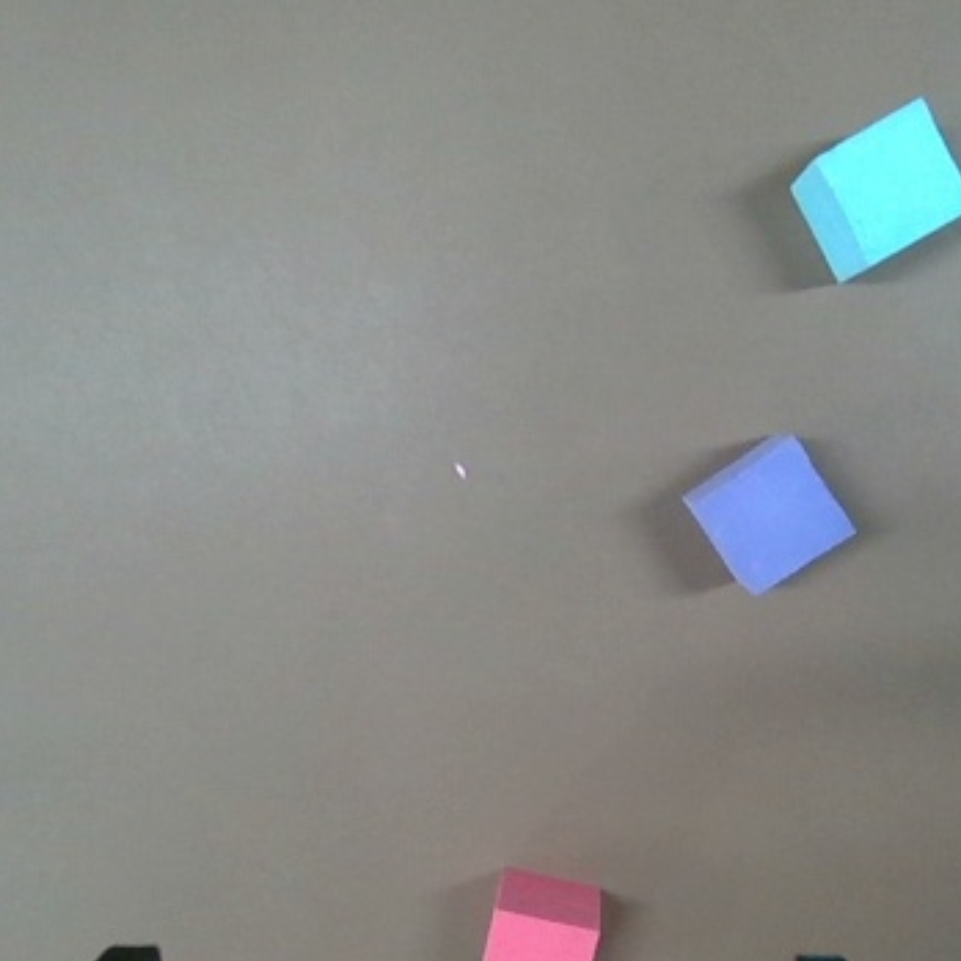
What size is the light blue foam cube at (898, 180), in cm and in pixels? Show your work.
Physical size ≈ 7.8 cm
Edge pixels: (809, 230), (949, 152)
Size in the image = √((949 − 809)² + (230 − 152)²) = 160 px
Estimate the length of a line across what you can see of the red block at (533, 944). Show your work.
Physical size ≈ 6.1 cm
Edge pixels: (488, 935), (593, 957)
Size in the image = √((593 − 488)² + (957 − 935)²) = 107 px
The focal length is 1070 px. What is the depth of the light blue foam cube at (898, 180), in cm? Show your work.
Depth = focal length × physical size / size in the image = 1070 × 7.8 / 160 = 52.2 cm
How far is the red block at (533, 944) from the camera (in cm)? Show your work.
Depth = focal length × physical size / size in the image = 1070 × 6.1 / 107 = 61.0 cm
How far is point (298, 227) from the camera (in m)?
0.592
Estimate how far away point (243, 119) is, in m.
0.583
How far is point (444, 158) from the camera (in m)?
0.583
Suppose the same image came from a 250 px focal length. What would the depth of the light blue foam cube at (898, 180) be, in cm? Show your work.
Depth = focal length × physical size / size in the image = 250 × 7.8 / 160 = 12.2 cm
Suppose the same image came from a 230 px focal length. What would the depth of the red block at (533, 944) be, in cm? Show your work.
Depth = focal length × physical size / size in the image = 230 × 6.1 / 107 = 13.1 cm
